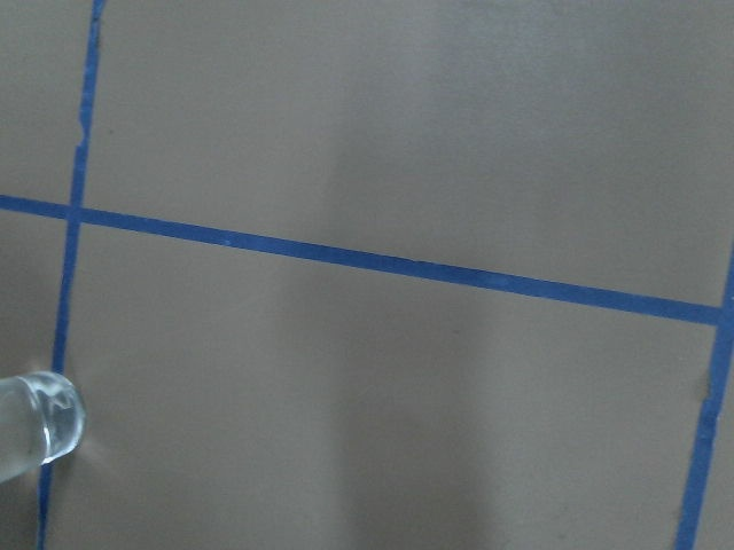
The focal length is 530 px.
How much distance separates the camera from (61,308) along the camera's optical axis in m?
0.36

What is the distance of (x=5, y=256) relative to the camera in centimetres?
37.0

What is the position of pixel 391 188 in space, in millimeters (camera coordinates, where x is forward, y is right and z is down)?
(315, 14, -50)

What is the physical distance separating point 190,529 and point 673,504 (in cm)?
29.5

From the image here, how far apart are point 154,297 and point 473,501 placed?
0.24 metres

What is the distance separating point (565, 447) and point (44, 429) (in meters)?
0.32

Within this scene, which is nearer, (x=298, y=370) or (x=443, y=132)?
(x=443, y=132)

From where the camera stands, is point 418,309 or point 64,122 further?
point 64,122

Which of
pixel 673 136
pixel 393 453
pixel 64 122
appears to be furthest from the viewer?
pixel 64 122

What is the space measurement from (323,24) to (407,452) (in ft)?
0.86

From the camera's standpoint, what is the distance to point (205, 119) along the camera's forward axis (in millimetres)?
337

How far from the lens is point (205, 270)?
341mm

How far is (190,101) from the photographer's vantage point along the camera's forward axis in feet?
1.11

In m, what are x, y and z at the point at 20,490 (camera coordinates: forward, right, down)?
(0.376, -0.248, 0.155)

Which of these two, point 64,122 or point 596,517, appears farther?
point 64,122

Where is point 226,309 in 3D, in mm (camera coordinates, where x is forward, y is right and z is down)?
(339, -91, 23)

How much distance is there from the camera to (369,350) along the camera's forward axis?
322 mm

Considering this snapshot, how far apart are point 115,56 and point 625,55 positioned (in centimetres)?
31.3

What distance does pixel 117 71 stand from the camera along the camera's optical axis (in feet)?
1.14

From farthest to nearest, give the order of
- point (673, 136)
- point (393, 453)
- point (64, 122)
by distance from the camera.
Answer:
point (64, 122), point (393, 453), point (673, 136)

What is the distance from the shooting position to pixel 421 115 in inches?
12.21

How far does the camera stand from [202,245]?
341 mm
